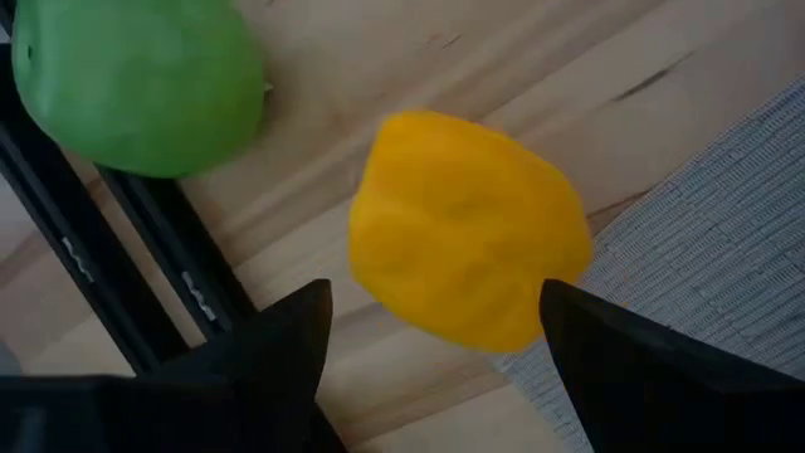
[request] If the robot exchanged the positions of the green fruit at (138, 69) and the yellow toy pepper at (468, 225), would the yellow toy pepper at (468, 225) appear on the right or left of the green fruit at (138, 69)? Return JSON.
[reply] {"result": "left"}
[request] For someone facing the lens head-on, which arm, left or right, would have to reach across their body to touch the green fruit at (138, 69)? Return JSON.
[reply] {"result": "left"}
